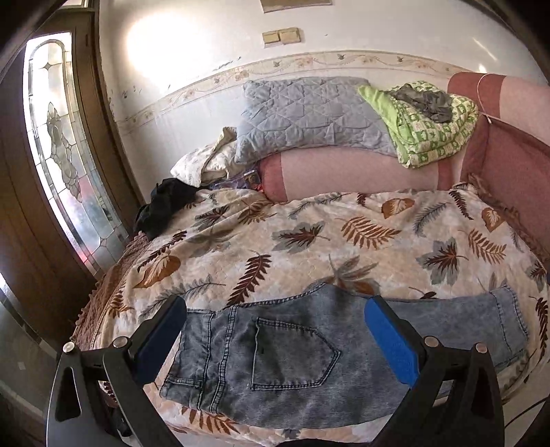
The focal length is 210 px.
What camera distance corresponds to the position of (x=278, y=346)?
0.936 feet

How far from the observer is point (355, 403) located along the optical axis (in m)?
0.20

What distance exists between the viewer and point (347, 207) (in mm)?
648

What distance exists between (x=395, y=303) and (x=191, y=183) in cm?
81.9

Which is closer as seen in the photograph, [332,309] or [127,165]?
[332,309]

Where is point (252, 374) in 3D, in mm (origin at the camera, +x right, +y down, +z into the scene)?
(-31, 195, 250)

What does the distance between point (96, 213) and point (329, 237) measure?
115.1 cm

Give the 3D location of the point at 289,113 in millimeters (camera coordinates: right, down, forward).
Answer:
(56, -448, 674)

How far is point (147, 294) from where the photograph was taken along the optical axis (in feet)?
1.53

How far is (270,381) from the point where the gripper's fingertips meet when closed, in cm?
20.3

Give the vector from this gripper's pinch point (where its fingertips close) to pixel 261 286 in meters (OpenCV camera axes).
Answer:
(-0.027, 0.074, 0.315)

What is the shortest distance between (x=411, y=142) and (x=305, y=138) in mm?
370

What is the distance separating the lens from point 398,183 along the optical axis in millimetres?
669

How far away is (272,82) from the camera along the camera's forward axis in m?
0.73

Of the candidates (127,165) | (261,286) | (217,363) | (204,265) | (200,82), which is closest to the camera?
(217,363)

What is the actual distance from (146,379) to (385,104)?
33.51 inches

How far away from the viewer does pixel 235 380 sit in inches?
9.92

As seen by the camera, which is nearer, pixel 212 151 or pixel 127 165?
pixel 212 151

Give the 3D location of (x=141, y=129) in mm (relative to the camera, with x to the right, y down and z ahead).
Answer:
(-818, -658, 985)

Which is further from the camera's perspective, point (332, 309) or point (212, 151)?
point (212, 151)

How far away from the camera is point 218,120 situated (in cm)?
93.4

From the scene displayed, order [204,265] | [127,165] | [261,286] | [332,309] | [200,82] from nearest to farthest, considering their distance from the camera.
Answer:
[332,309] → [261,286] → [204,265] → [200,82] → [127,165]

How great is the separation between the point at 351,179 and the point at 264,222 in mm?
352

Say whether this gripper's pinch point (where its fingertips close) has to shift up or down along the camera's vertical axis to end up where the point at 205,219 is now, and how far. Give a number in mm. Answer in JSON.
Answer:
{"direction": "up", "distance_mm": 95}

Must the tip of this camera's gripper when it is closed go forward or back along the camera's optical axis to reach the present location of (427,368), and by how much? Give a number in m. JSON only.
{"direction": "back", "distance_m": 0.084}

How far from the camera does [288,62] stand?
0.72m

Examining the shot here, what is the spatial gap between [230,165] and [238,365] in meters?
0.69
